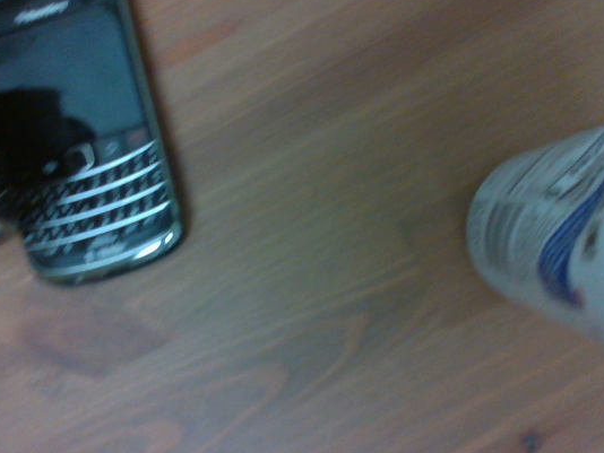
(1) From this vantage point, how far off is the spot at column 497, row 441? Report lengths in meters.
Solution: 0.267 m
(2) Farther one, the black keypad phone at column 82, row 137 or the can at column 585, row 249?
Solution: the black keypad phone
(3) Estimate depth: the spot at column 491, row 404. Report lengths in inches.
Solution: 10.5 in
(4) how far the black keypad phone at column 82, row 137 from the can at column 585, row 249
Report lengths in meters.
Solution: 0.179 m
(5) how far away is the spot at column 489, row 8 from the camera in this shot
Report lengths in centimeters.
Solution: 26.0 cm
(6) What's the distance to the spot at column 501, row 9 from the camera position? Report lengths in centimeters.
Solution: 25.9 cm
